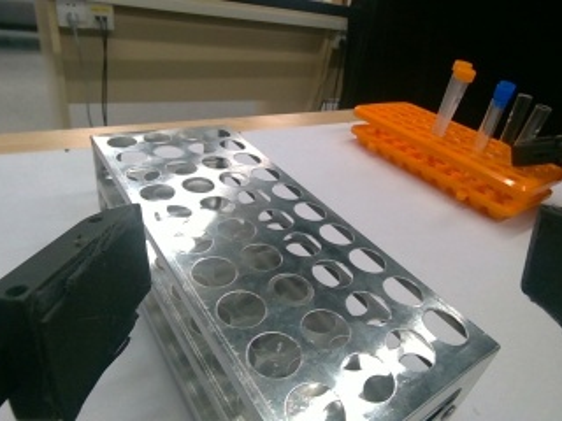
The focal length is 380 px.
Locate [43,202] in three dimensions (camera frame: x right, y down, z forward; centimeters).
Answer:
(-19.0, -0.6, 31.1)

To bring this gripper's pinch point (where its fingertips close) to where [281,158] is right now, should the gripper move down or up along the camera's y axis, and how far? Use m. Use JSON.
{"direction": "up", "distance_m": 0.063}

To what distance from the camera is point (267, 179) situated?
0.800 ft

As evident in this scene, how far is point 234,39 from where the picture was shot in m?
1.621

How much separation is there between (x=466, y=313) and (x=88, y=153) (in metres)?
0.375

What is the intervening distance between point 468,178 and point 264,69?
1.508 metres

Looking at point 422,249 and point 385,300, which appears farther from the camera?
point 422,249

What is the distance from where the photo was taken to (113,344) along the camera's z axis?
0.076m

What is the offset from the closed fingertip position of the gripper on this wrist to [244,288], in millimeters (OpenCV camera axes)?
(-29, 30, 46)

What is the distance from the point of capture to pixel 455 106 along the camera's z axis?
0.440 meters

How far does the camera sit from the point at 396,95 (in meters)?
1.489

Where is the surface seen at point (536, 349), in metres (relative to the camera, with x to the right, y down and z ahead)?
(0.175, 0.096, 0.253)

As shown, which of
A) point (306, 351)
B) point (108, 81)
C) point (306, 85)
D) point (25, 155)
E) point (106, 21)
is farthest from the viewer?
point (306, 85)

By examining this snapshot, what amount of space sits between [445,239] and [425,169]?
0.395ft

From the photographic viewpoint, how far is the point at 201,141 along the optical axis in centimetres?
27.6

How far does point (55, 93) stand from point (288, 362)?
1.637 metres

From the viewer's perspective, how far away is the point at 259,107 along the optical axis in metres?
1.874

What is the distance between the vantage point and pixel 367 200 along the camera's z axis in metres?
0.397

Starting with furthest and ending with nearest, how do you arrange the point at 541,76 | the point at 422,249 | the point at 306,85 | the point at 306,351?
the point at 306,85
the point at 541,76
the point at 422,249
the point at 306,351

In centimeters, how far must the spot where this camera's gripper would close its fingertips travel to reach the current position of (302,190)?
12.9

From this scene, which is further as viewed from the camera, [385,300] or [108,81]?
[108,81]

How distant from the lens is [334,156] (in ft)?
1.584

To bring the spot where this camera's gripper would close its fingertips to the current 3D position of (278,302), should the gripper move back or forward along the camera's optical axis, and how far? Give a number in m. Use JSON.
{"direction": "forward", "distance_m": 0.043}

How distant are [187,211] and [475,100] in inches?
49.88

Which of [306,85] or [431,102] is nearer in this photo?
[431,102]

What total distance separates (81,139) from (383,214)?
360mm

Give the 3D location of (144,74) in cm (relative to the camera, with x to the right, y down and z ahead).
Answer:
(-53.6, -53.8, 152.1)
